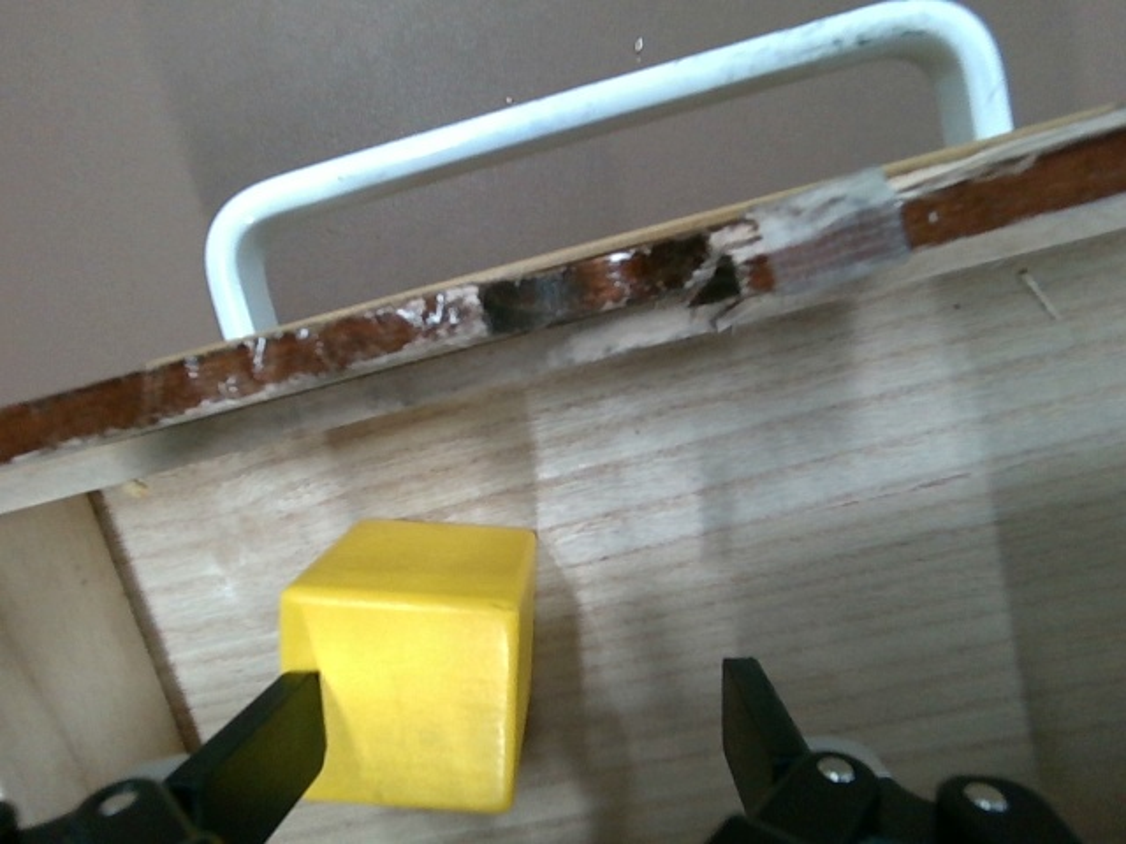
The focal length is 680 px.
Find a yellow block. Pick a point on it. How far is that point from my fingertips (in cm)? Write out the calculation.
Where the fingertips would meet: at (522, 672), depth ≈ 16.4 cm
Yellow block: at (414, 660), depth ≈ 14.0 cm
Ahead = object depth - fingertip depth = 14.0 - 16.4 = -2.4 cm
Right of the fingertips ≈ -2.1 cm
Down from the fingertips ≈ -1.1 cm
Straight-line distance = sqrt(ahead^2 + right^2 + down^2) = sqrt((-2.4)^2 + (-2.1)^2 + (-1.1)^2) = 3.4 cm
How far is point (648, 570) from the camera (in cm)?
18.3
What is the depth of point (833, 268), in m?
0.10
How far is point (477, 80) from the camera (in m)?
0.27
